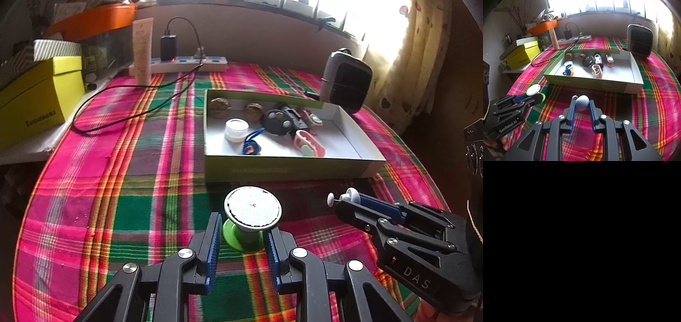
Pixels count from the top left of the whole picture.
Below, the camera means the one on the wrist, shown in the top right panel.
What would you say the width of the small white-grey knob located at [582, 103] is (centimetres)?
Around 2.1 centimetres across.

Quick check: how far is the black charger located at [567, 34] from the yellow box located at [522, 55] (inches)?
roughly 12.9 inches

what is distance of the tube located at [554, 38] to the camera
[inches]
The depth is 14.0 inches.

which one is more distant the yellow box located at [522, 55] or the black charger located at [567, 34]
The black charger is further away.

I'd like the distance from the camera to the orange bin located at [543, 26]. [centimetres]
It's 39.9 centimetres away.

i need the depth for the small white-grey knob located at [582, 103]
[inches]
Maybe 4.3 inches.

